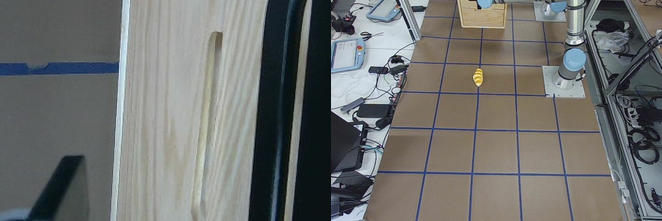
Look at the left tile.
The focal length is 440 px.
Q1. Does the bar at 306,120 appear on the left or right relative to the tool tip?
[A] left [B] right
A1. [B] right

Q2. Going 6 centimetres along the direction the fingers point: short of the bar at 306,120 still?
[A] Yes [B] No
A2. [B] No

